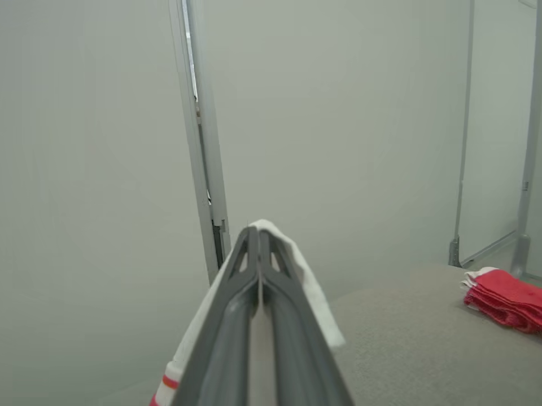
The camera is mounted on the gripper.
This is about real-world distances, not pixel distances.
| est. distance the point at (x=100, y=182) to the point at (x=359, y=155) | 727 mm |
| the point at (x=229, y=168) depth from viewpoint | 700 mm |
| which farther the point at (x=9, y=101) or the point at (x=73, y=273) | the point at (x=73, y=273) |
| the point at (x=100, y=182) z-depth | 572 mm |
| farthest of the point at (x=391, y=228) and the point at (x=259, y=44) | the point at (x=391, y=228) |
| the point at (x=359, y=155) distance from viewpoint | 897 mm |
